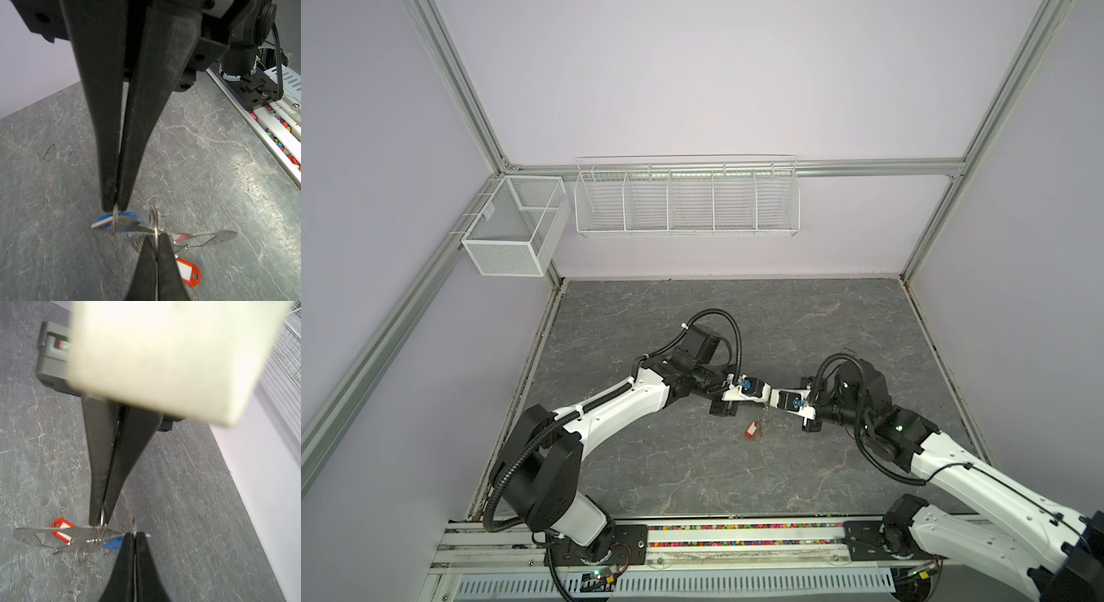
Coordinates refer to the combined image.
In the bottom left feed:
Query: Can you tell how far pixel x=16, y=515 is from the camera?
1: 421 mm 2: 209 mm 3: 52 mm 4: 104 mm
Result: 2
Query: From this vantage point, how far off is pixel x=36, y=448?
1: 259 mm 2: 161 mm 3: 416 mm 4: 100 mm
Result: 1
Query: Can you tell if pixel x=28, y=452 is more than 200 mm away from the camera?
1: No 2: Yes
Result: 2
Query: How far are pixel x=16, y=515 and pixel x=36, y=448 from each other?
1: 98 mm 2: 63 mm
Result: 1
Query: In this picture, how far from the camera is pixel x=223, y=533?
1: 266 mm 2: 443 mm
Result: 2
